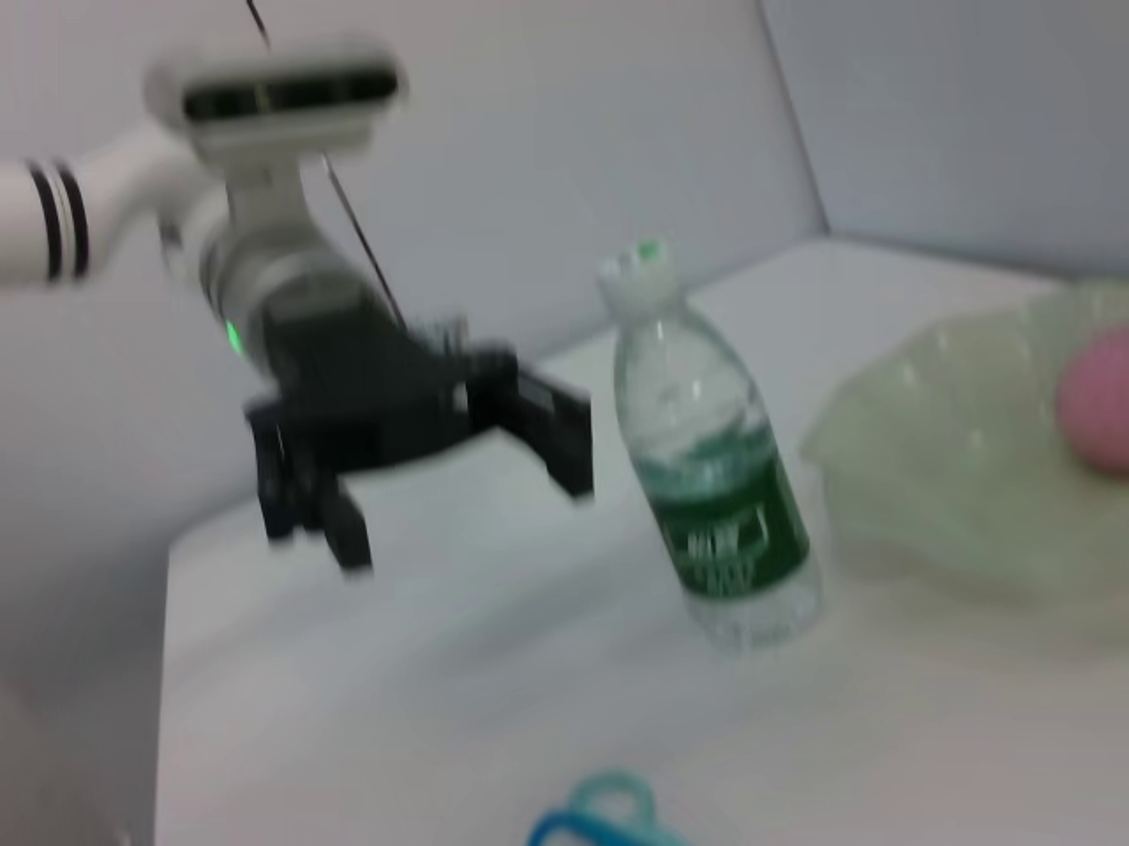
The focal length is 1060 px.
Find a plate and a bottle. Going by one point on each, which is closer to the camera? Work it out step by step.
Plate: at (971, 478), depth ~ 50.6 cm
Bottle: at (715, 478), depth ~ 42.1 cm
Compare the depths: 42.1 < 50.6
Closer to the camera: bottle
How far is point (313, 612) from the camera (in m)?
0.634
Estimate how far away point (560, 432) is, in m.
0.377
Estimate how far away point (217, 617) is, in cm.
67.4
